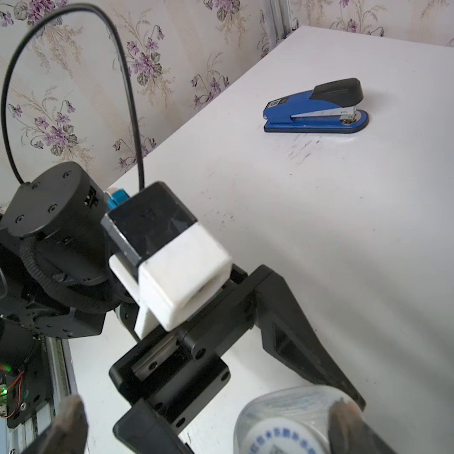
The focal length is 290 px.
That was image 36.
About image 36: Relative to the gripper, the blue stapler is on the right.
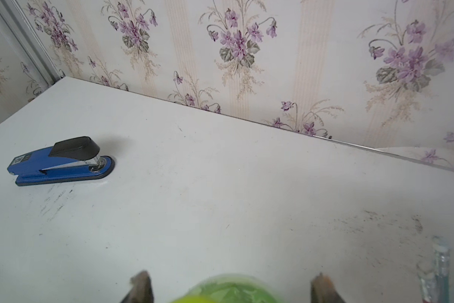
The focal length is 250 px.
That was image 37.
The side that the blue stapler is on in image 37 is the left.
